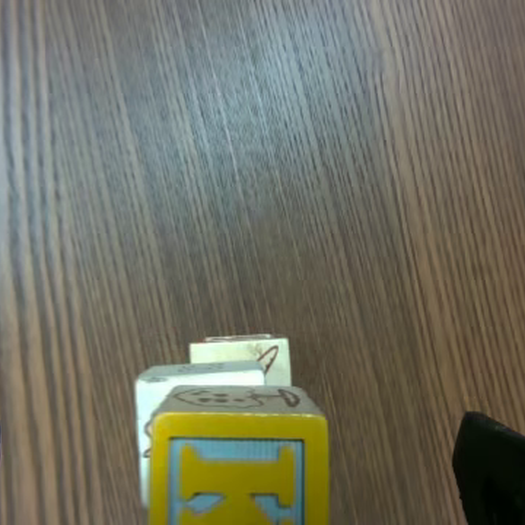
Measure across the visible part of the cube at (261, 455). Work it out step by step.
Actual size ~ 2.9 cm
Endpoints: (152, 455), (327, 455)
Size in the image = 327 - 152 = 175 px
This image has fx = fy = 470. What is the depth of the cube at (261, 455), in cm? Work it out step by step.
Distance from the camera = focal length * actual size / size in the image = 470 * 2.9 / 175 = 7.8 cm
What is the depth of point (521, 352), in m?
0.170
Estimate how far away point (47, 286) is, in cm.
17.1
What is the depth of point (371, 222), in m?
0.175
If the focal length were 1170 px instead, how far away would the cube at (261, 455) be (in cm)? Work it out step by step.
Distance from the camera = focal length * actual size / size in the image = 1170 * 2.9 / 175 = 19.4 cm
